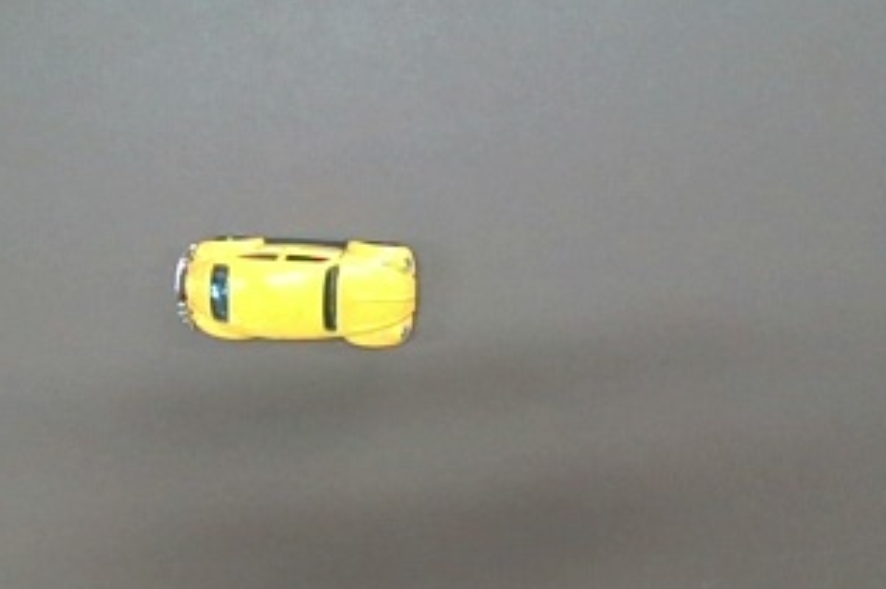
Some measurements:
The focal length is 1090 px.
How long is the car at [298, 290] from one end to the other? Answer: I make the car at [298, 290] about 0.111 m.
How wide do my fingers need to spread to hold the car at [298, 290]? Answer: I'd put it at 0.044 m.
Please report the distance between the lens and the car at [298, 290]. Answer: About 0.477 m from the camera.
